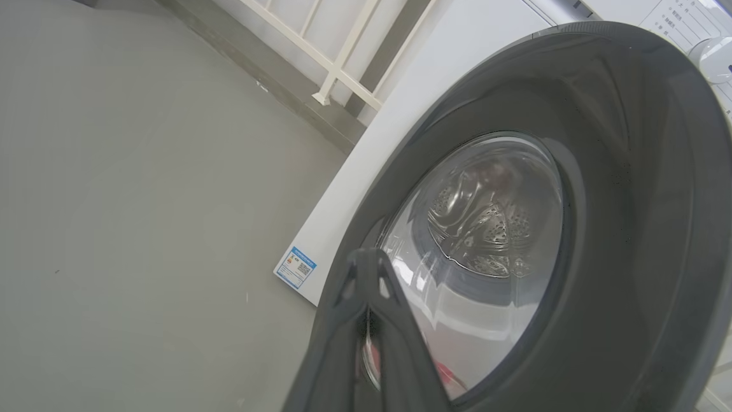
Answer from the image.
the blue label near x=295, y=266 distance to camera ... 28.8 in
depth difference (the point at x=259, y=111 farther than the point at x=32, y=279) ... 29.5 in
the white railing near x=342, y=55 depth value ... 53.5 in
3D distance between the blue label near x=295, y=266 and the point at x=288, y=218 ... 9.7 in
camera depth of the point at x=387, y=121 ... 20.7 in
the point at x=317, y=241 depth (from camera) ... 26.6 in
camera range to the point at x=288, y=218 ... 37.1 in
